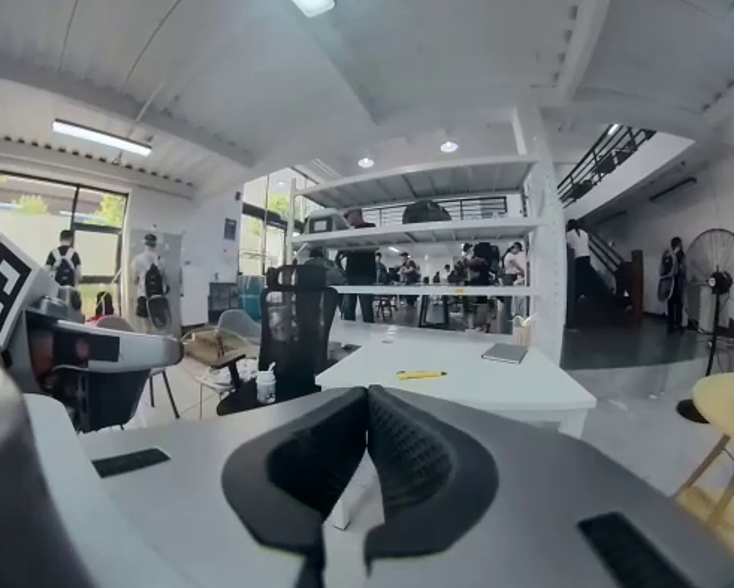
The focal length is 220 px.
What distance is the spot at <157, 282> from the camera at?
The depth is 9.8 feet.
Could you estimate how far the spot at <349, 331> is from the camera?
Roughly 6.9 feet.
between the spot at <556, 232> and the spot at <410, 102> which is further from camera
The more distant is the spot at <410, 102>.
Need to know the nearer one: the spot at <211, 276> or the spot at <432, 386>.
The spot at <432, 386> is the nearer one.
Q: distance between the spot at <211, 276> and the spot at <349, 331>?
Looks like 12.4 feet.
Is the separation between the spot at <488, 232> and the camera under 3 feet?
no
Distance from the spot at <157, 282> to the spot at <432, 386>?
Somewhere around 14.4 feet.
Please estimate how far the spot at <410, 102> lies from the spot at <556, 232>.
Close to 6.4 feet.
